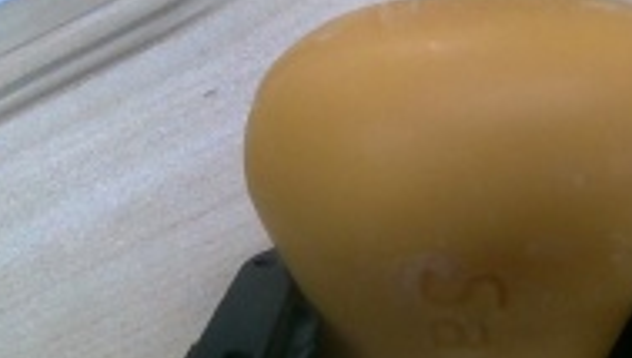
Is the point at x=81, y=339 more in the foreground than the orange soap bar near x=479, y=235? no
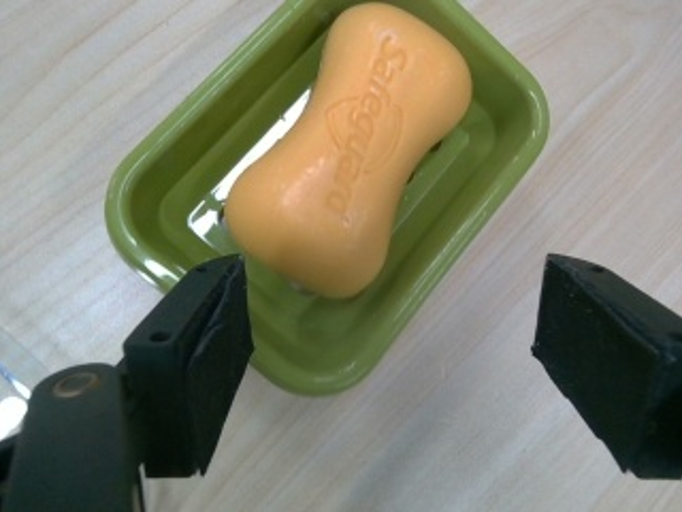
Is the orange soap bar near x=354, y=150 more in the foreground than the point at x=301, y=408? yes
